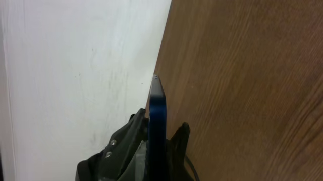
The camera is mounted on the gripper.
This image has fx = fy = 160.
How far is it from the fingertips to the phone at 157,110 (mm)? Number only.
33

